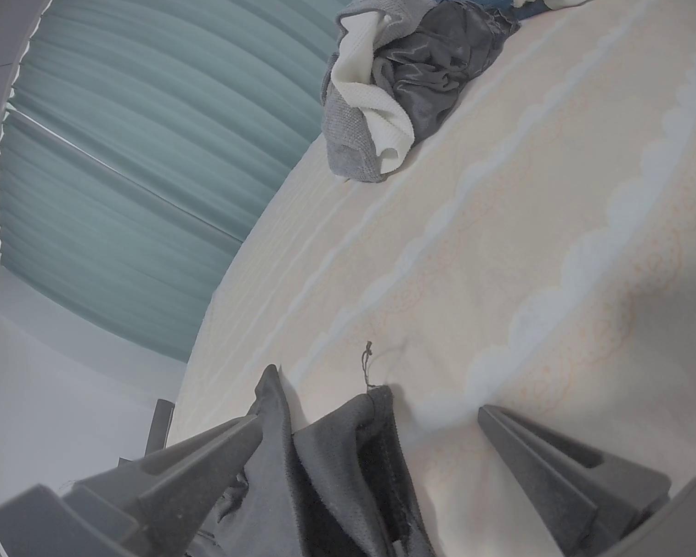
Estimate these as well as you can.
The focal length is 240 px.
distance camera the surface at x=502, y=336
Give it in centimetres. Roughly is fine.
7
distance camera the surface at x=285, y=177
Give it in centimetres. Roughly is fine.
139
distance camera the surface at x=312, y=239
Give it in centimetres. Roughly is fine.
28
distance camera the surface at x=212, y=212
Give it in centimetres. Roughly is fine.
140
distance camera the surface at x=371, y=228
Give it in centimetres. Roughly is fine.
18
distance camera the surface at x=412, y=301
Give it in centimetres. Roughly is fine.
12
